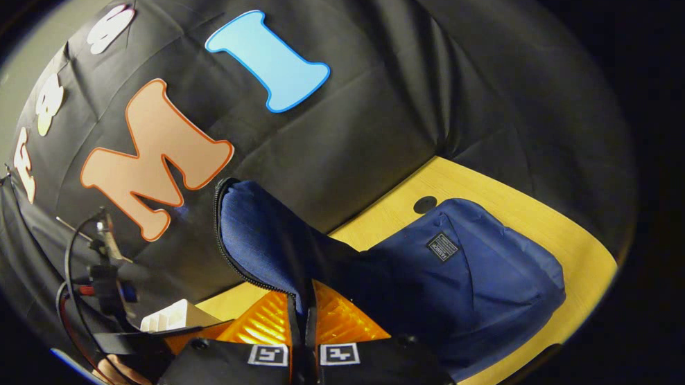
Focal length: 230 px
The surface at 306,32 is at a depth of 39 cm.
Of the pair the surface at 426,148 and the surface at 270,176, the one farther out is the surface at 426,148.
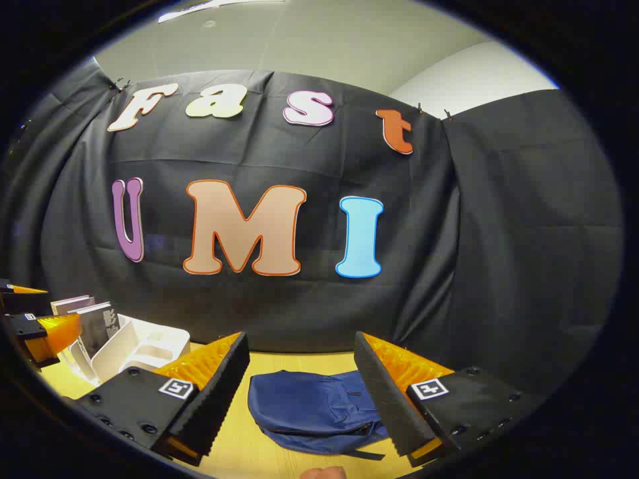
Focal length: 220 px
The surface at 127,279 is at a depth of 51 cm.
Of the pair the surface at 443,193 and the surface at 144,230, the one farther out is the surface at 443,193.
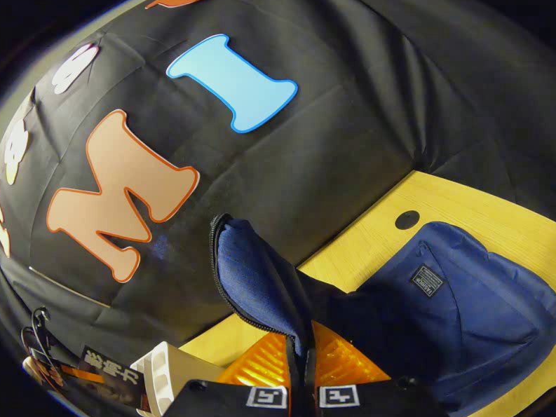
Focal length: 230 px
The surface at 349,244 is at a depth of 50 cm.
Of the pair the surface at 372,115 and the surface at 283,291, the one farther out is the surface at 372,115.
